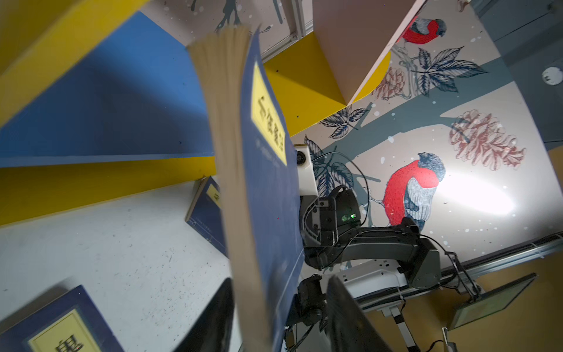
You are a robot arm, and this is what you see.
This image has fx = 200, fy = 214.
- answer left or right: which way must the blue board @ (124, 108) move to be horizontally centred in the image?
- right
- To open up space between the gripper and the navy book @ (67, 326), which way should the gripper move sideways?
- right
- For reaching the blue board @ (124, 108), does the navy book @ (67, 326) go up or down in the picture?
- up
